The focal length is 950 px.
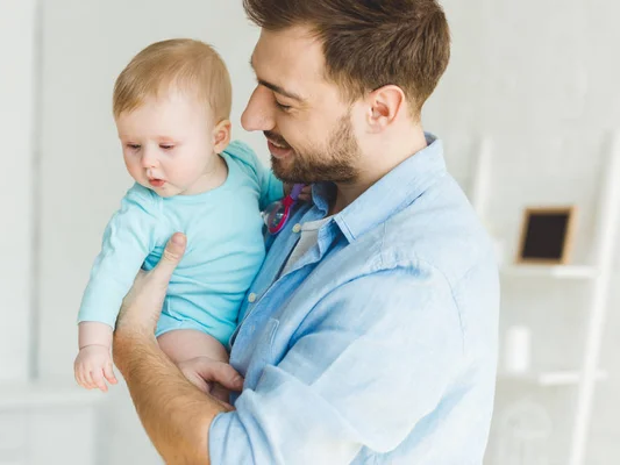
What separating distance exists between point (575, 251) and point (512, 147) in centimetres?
46

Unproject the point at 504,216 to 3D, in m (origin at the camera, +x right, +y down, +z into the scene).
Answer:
(0.70, -0.06, 3.42)

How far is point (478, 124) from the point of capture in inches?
139

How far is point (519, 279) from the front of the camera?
3290mm

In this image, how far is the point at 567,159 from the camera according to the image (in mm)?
3164

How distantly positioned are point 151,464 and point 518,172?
187 cm

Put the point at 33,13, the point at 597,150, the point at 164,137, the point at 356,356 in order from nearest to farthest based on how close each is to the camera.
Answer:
the point at 356,356
the point at 164,137
the point at 597,150
the point at 33,13

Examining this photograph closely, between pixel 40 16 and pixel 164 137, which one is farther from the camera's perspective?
pixel 40 16

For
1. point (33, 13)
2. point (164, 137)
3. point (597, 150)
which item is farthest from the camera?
point (33, 13)

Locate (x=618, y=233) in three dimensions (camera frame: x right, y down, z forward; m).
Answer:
(0.98, 0.00, 3.02)

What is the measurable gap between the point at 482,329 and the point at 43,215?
2.74m

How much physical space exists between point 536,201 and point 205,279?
193 cm

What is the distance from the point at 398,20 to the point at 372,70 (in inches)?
3.4

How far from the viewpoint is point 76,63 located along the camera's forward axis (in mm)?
3696

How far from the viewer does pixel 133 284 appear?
5.26 ft

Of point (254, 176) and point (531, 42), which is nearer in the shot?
point (254, 176)

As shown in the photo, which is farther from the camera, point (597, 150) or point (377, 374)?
point (597, 150)

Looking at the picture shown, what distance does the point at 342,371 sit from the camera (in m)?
1.18

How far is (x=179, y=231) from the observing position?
1605 millimetres

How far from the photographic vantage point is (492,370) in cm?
134

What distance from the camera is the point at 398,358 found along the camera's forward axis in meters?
1.20

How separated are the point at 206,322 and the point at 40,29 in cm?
243

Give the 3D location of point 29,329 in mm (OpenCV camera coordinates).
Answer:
(-1110, 385, 3748)
